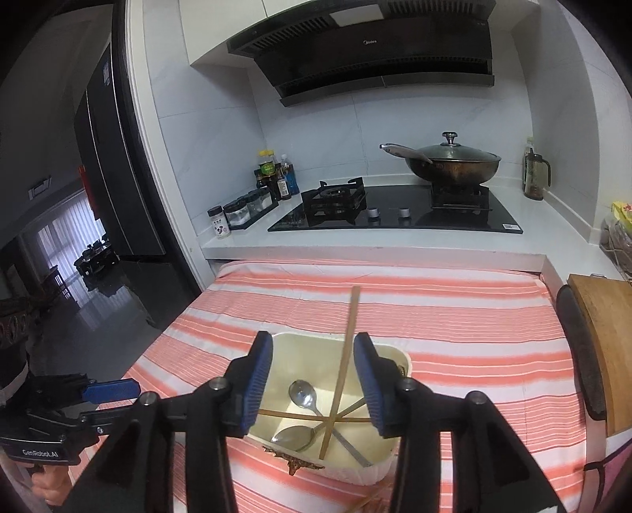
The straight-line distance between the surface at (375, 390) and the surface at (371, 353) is 0.021 metres.
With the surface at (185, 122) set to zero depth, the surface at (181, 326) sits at -0.136 metres.
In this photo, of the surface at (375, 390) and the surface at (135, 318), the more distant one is the surface at (135, 318).
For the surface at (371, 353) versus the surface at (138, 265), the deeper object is the surface at (138, 265).
